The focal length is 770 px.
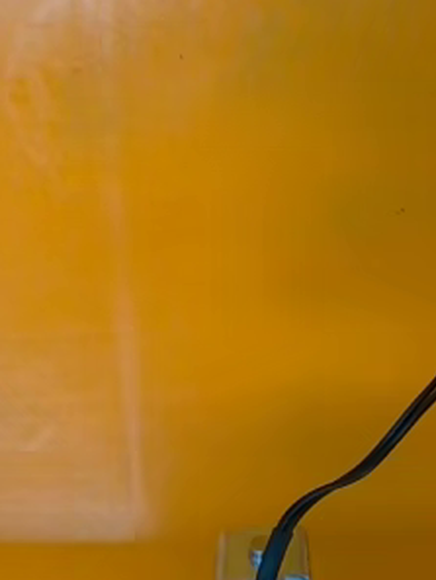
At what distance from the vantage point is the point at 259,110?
11.7cm

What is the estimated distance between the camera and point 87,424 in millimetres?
139

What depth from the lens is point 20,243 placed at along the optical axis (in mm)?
126

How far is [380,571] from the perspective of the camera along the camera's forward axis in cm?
15.1

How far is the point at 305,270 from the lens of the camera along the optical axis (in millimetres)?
127

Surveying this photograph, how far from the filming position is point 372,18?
0.365 ft

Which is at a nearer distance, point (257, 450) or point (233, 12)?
point (233, 12)

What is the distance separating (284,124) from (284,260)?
0.88 inches

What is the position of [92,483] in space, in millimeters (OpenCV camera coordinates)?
(-23, 36, 144)

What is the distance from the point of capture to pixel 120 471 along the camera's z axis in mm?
143

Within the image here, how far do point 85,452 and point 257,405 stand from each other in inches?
1.29

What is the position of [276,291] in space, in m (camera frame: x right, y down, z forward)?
(0.010, 0.000, 0.128)

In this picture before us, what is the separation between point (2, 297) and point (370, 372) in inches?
2.51

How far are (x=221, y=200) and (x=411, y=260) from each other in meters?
0.03

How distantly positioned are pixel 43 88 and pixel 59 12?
1.1 centimetres

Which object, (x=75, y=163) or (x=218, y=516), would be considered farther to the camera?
(x=218, y=516)

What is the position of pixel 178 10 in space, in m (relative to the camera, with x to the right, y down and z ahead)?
(-0.005, -0.040, 0.112)

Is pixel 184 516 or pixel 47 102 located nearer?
pixel 47 102

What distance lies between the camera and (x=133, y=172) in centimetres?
12.1

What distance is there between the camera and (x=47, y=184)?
0.12 meters
